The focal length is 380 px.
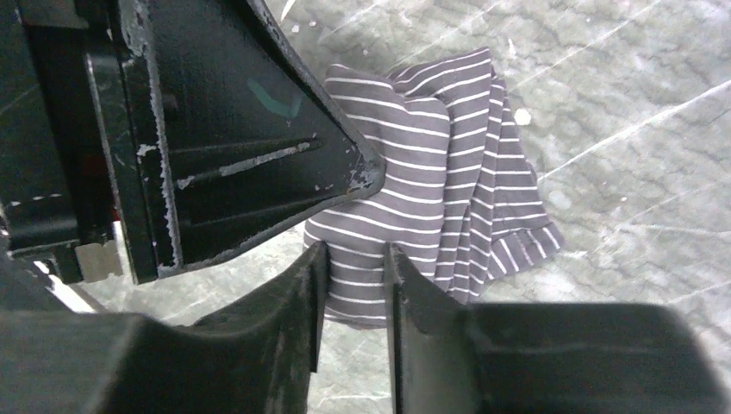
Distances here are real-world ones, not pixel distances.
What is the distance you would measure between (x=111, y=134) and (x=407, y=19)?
136 millimetres

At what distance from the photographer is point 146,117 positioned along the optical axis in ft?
0.23

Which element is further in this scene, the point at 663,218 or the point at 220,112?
the point at 663,218

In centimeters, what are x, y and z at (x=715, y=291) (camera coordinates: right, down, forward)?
(14.5, 3.6, 15.6)

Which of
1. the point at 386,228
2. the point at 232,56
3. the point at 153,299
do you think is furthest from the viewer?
the point at 153,299

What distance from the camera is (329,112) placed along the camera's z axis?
110 mm

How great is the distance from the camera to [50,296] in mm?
226

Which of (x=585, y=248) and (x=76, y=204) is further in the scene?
(x=585, y=248)

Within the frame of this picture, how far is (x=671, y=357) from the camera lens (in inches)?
1.24

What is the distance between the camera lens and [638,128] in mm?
154

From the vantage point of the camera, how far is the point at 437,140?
142mm

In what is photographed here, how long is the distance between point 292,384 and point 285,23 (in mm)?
158

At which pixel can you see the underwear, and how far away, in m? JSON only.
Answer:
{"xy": [431, 172], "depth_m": 0.143}

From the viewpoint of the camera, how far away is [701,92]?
0.15 metres

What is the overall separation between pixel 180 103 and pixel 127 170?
2.1 centimetres

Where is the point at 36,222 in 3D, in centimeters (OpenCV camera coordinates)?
(-6.4, 0.3, 7.0)

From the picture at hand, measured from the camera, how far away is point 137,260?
0.08m

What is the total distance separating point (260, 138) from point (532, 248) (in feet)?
0.41
